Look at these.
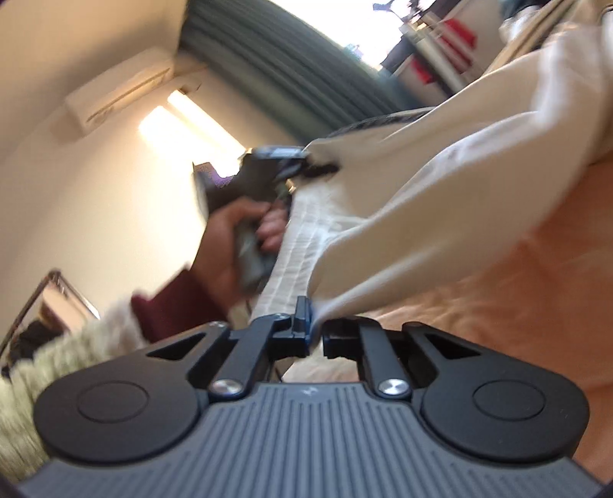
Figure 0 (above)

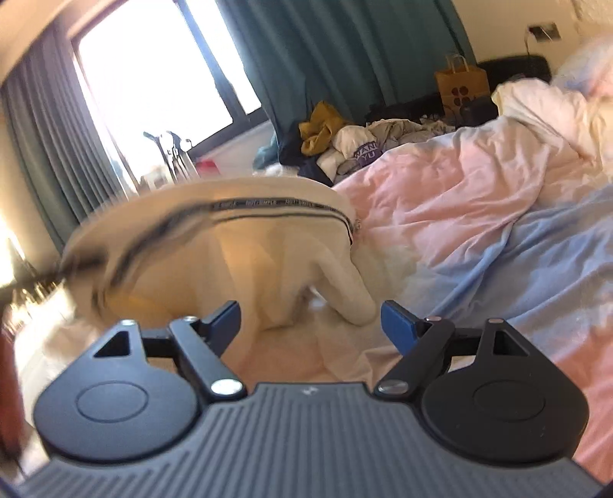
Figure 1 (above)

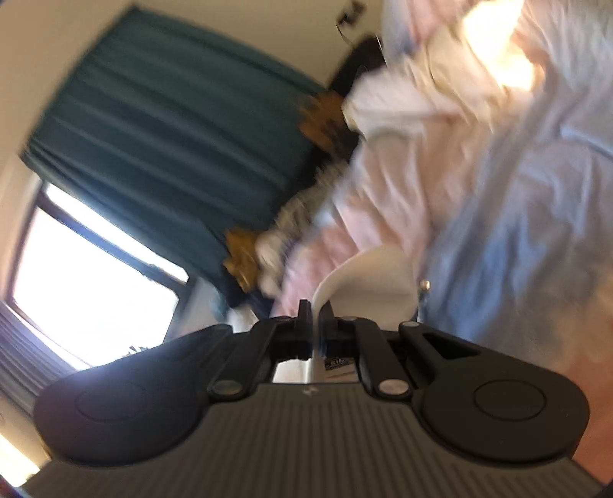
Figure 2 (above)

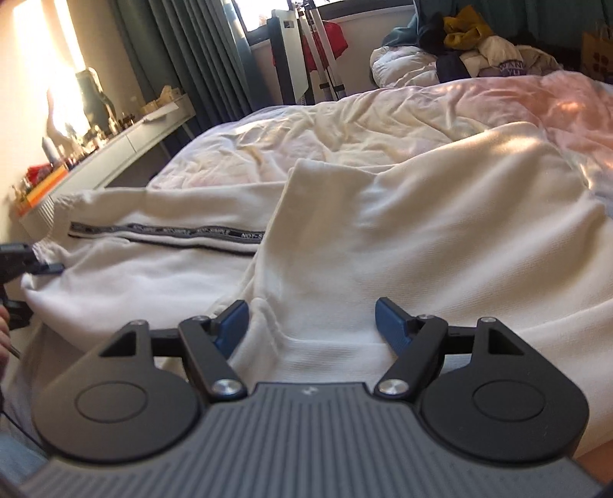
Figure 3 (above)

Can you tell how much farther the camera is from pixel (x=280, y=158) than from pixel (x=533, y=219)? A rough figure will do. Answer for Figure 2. 5ft.
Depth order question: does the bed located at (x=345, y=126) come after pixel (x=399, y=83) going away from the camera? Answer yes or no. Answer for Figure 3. No.
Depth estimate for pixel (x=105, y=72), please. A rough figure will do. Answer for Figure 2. 4ft.
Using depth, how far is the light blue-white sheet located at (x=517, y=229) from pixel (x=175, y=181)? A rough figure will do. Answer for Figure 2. 5ft.
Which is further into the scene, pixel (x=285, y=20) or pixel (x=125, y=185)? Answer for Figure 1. Pixel (x=125, y=185).
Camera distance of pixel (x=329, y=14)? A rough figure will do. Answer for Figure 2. 4ft.
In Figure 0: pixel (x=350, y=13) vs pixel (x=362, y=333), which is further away Pixel (x=350, y=13).
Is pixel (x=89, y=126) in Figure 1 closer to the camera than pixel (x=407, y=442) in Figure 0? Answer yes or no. No.
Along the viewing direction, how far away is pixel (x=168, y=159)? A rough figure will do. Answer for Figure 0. 6ft.
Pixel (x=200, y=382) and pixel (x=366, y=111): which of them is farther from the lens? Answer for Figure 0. Pixel (x=366, y=111).
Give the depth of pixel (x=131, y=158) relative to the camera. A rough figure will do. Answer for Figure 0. 5ft.
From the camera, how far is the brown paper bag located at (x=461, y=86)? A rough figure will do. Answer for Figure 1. 4ft.
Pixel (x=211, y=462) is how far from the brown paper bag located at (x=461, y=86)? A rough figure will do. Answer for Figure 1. 6ft.
